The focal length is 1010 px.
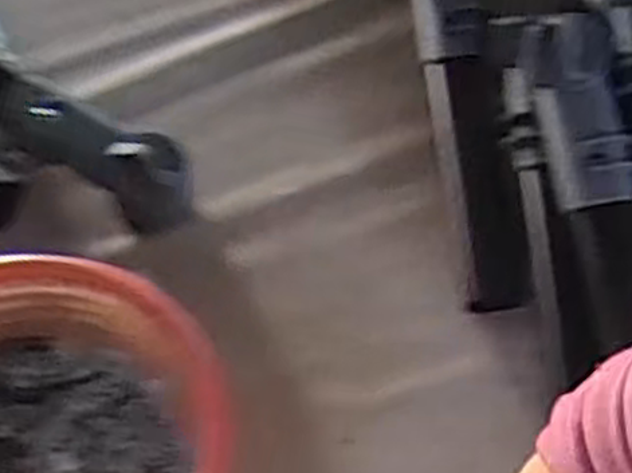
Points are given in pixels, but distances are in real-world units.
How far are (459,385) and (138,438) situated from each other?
234mm

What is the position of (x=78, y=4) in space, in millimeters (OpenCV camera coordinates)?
(-236, -233, 1042)

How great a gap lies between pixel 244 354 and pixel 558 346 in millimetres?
236

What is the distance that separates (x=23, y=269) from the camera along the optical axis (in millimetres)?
742

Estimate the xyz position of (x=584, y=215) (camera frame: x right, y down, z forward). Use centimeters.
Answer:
(19.9, -1.6, 73.3)

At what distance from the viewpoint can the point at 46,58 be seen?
0.996 m

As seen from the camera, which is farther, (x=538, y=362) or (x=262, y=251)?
(x=262, y=251)

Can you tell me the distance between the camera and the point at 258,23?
0.991 meters

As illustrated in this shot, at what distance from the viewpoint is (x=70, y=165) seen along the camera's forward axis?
32.87 inches

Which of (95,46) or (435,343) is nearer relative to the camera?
(435,343)

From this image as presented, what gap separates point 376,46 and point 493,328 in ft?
0.982

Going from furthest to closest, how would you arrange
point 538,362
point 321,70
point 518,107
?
point 321,70 > point 518,107 > point 538,362

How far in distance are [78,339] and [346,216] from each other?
9.37 inches

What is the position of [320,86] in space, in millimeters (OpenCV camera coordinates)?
(4, -137, 922)

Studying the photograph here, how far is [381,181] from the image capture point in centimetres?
86.7

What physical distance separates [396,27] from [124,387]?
0.398 meters

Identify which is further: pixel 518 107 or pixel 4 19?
pixel 4 19

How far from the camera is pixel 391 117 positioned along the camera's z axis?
2.912 ft

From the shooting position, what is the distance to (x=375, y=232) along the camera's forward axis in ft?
2.764

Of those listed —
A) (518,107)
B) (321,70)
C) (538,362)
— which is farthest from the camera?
(321,70)

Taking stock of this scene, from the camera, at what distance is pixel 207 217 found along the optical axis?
852 mm

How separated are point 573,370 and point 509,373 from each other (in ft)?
0.160

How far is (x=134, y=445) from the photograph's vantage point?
72.9cm
